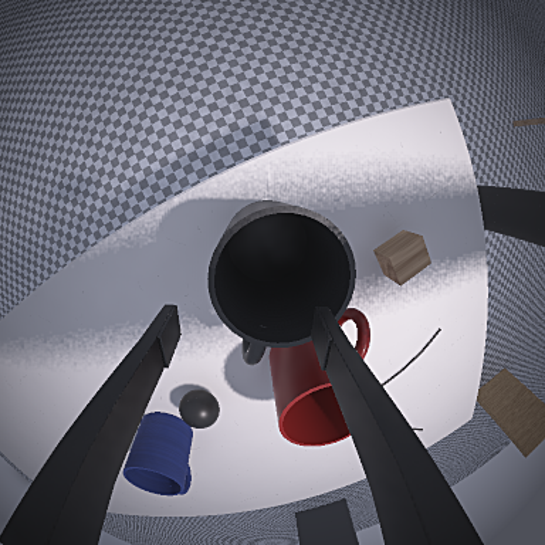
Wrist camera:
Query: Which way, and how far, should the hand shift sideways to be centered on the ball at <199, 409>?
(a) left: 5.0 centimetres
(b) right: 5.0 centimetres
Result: (a) left: 5.0 centimetres
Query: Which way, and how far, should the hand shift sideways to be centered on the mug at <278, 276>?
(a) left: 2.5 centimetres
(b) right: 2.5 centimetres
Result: (b) right: 2.5 centimetres
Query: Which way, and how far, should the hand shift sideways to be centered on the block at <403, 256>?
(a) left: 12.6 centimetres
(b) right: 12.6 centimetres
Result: (b) right: 12.6 centimetres
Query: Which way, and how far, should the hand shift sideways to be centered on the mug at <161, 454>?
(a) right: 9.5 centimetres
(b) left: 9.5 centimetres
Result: (b) left: 9.5 centimetres
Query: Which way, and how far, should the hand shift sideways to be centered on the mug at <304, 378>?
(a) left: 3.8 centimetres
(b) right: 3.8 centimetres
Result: (b) right: 3.8 centimetres
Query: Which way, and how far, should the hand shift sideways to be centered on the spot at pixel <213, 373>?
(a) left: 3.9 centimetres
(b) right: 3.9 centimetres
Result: (a) left: 3.9 centimetres
